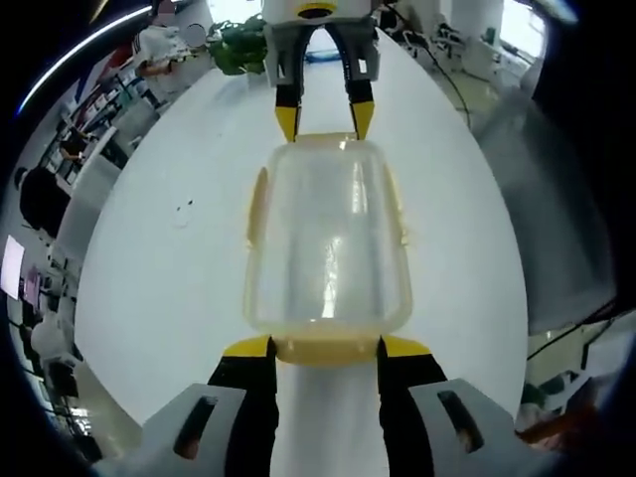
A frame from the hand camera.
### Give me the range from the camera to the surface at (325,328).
209 mm.

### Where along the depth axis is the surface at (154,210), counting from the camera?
377 mm.

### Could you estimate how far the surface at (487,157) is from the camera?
314 mm.

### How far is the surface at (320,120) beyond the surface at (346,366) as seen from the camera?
194 mm.

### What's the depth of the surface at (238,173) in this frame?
368 mm.

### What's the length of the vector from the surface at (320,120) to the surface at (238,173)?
207 mm.

